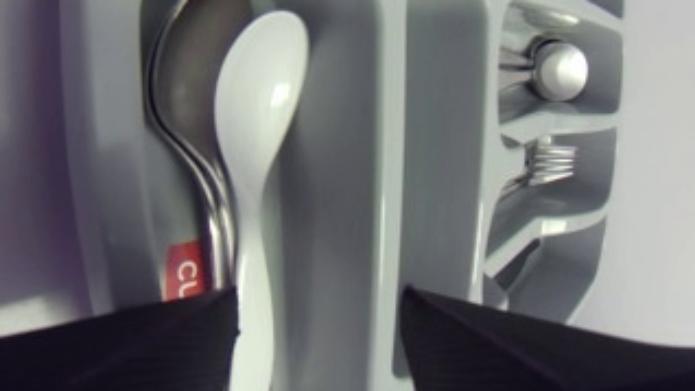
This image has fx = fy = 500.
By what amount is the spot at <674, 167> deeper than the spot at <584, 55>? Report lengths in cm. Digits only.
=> 17.1
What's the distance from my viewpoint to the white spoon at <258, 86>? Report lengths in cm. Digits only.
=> 11.4
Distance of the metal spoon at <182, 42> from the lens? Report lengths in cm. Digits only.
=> 9.7
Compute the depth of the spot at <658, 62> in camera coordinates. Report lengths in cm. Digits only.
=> 47.6
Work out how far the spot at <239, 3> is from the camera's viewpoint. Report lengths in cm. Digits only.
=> 10.1
